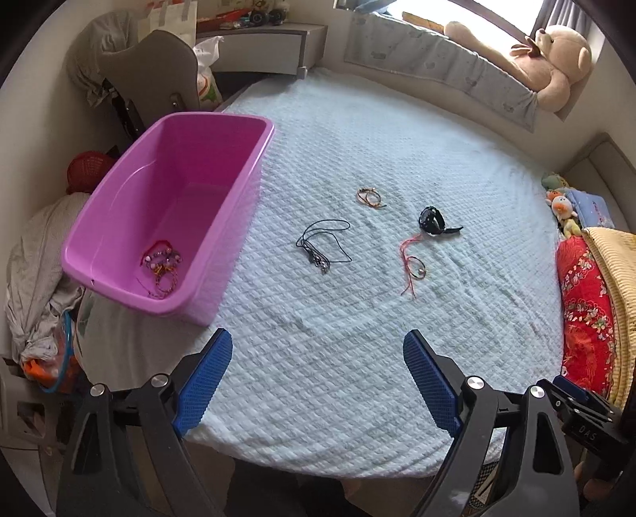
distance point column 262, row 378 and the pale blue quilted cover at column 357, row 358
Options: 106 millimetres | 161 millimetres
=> 161 millimetres
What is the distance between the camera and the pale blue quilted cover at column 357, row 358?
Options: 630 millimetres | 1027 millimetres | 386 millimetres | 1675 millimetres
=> 386 millimetres
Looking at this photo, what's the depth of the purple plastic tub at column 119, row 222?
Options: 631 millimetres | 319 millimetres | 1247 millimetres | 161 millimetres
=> 319 millimetres
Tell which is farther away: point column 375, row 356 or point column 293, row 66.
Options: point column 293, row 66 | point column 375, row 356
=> point column 293, row 66
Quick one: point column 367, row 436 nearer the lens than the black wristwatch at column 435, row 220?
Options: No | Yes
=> Yes
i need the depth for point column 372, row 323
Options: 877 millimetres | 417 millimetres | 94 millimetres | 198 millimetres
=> 417 millimetres
